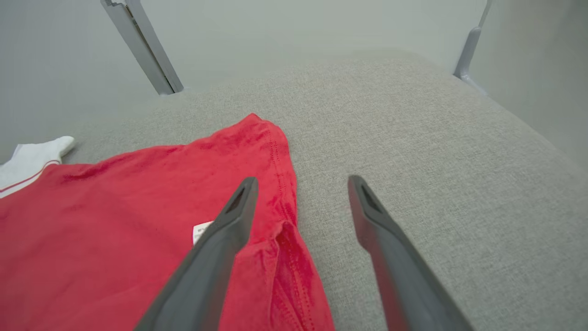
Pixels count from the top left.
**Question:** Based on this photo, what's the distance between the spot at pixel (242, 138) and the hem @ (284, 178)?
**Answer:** It's about 7.1 centimeters.

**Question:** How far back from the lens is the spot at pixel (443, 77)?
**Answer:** 32.7 centimeters.

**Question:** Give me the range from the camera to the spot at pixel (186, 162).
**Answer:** 24.0 centimeters.

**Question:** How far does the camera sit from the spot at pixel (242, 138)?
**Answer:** Estimated at 24.4 centimeters.

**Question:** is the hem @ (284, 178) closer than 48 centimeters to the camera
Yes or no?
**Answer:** Yes.

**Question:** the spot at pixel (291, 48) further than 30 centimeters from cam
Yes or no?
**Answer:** Yes.

